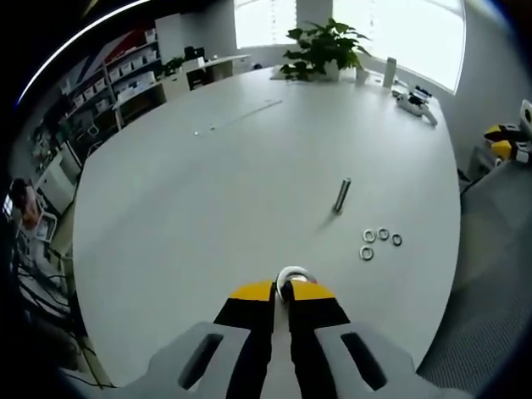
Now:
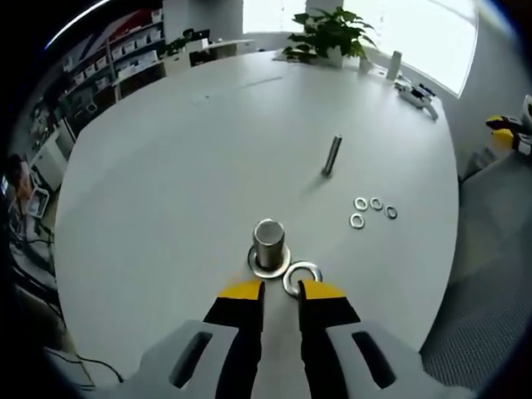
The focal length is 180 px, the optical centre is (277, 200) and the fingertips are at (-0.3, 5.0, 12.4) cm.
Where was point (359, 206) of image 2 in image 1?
[367, 238]
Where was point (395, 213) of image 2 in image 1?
[399, 240]
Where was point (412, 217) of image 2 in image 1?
[415, 242]
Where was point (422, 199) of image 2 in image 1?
[424, 220]
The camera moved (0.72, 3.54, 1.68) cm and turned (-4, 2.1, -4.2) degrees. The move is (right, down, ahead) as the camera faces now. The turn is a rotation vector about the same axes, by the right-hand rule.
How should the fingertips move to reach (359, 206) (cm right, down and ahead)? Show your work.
Match in image 1: (367, 238)
Lens distortion: too large to triangulate
Estimated depth ≈ 19.8 cm
Right of the camera ≈ 9.8 cm
Down from the camera ≈ 0.7 cm
From the fingertips = (right, down, depth) - fingertips = (9.8, 0.7, 19.8) - (-0.3, 5.0, 12.4) = (10.1, -4.3, 7.4) cm
Is that point where the fingertips would close? no
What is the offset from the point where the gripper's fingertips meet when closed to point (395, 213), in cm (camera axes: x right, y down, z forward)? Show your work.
Match in image 1: (399, 240)
Lens distortion: too large to triangulate
Estimated depth ≈ 19.3 cm
Right of the camera ≈ 15.0 cm
Down from the camera ≈ 1.7 cm
From the fingertips = (right, down, depth) - fingertips = (15.0, 1.7, 19.3) - (-0.3, 5.0, 12.4) = (15.3, -3.3, 6.9) cm
Is that point where the fingertips would close? no
